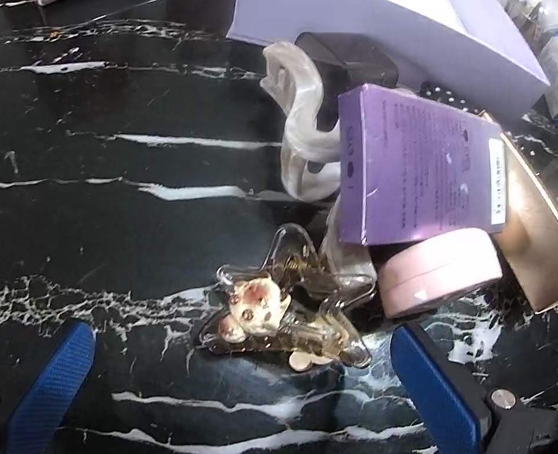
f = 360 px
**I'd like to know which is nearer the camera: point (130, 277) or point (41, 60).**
point (130, 277)

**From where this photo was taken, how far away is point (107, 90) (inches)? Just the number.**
6.7

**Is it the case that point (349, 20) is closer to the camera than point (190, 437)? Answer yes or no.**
No.

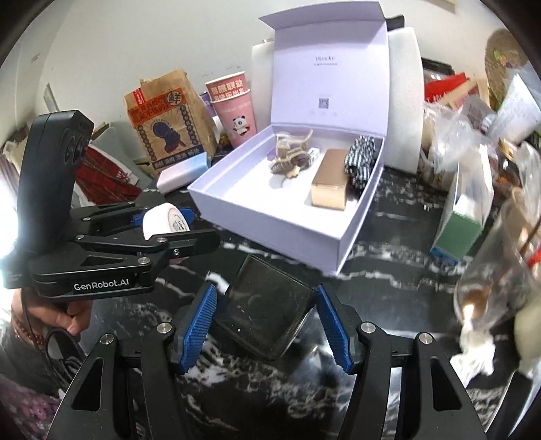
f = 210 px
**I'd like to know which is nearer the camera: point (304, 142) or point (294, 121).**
point (304, 142)

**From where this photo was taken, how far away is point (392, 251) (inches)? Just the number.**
8.1

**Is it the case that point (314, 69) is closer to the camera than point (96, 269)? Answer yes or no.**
No.

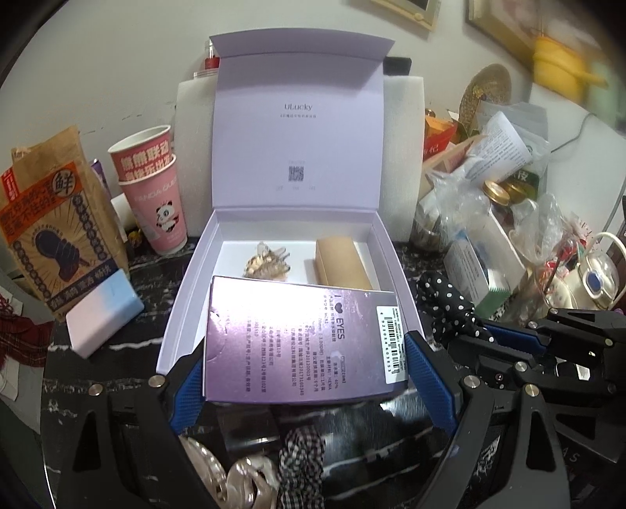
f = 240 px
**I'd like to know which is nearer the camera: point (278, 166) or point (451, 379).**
point (451, 379)

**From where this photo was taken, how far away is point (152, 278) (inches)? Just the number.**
11.1

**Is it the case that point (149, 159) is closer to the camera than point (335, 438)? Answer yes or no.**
No.

